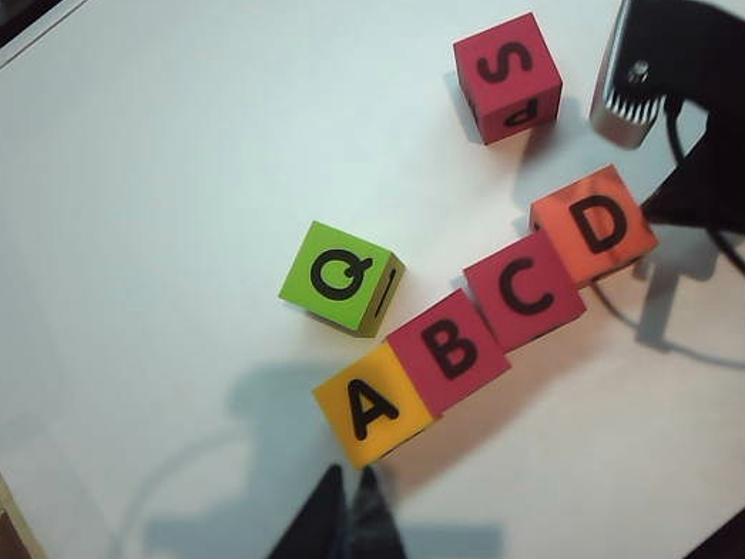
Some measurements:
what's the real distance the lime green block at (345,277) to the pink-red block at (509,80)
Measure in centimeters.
around 14.8cm
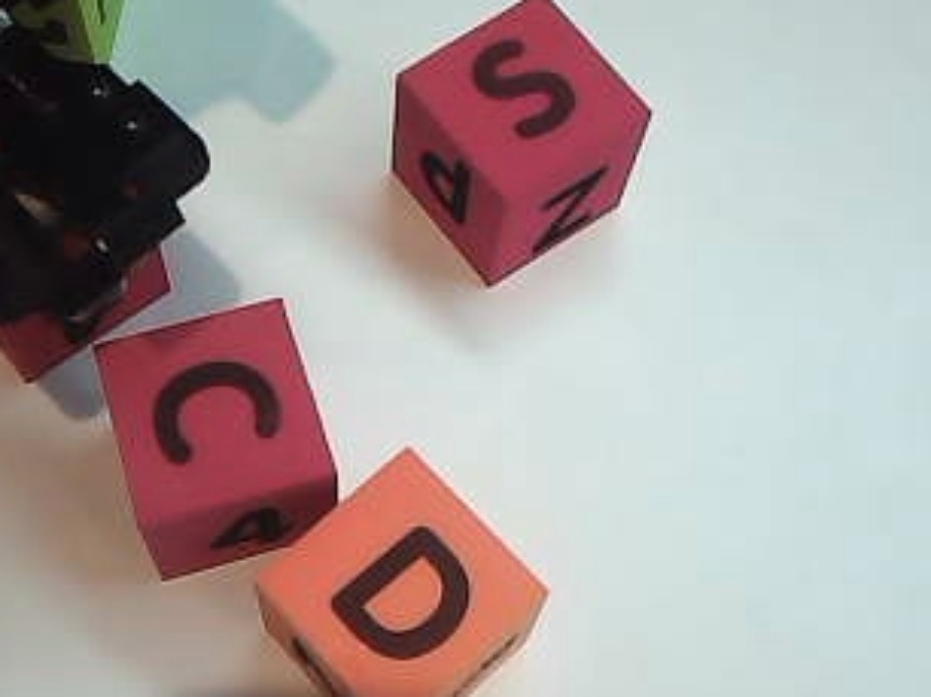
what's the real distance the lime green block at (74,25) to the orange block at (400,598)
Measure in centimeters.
around 20.0cm
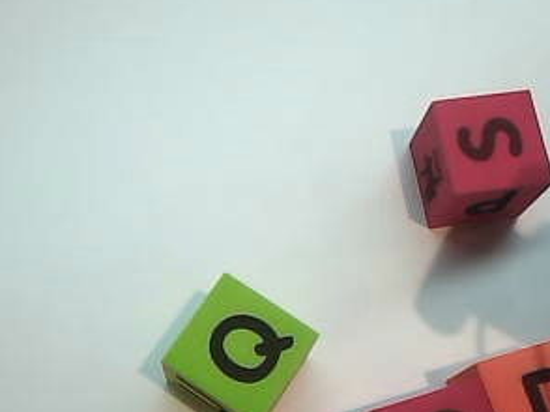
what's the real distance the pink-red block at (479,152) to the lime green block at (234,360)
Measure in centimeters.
around 15.5cm
